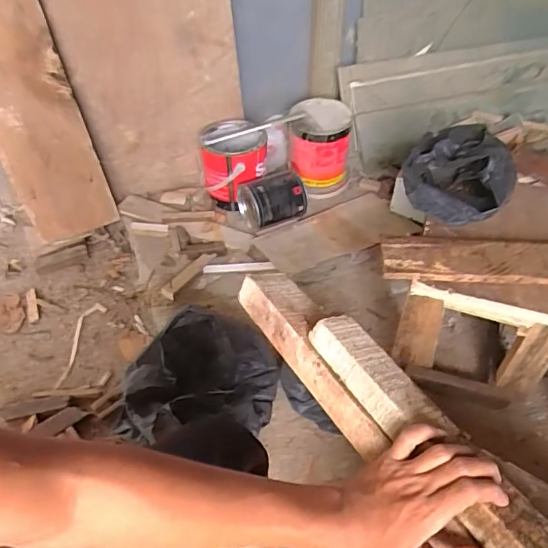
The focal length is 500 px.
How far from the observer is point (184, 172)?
48.34 inches

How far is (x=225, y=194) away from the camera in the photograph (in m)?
1.163

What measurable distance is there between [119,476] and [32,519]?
0.194ft

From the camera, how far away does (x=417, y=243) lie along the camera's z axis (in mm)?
764

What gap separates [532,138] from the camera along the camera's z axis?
4.509 ft

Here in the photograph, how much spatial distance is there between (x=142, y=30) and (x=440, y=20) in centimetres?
77.6

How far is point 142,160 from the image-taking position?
3.875ft

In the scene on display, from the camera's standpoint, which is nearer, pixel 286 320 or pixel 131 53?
pixel 286 320

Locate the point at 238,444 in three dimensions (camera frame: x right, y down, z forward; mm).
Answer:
(-39, 190, 555)

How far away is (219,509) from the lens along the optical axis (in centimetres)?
39.0

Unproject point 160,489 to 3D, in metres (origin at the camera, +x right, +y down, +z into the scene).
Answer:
(-0.084, 0.159, 0.370)

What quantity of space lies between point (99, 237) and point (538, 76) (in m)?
1.275

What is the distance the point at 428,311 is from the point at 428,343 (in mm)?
78

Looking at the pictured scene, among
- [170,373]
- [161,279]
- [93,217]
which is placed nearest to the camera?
[170,373]

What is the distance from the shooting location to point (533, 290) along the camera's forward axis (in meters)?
0.706

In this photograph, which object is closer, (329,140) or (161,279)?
(161,279)

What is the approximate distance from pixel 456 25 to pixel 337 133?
475mm

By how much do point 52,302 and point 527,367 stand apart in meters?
0.892

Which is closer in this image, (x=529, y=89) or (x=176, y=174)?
(x=176, y=174)

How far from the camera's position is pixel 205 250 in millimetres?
1061

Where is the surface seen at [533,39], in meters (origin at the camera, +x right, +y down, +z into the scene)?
(0.731, -0.660, 1.409)

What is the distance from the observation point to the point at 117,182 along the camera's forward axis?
1191 mm

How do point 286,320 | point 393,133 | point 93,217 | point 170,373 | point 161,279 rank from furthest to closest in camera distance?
point 393,133 > point 93,217 > point 161,279 > point 170,373 > point 286,320
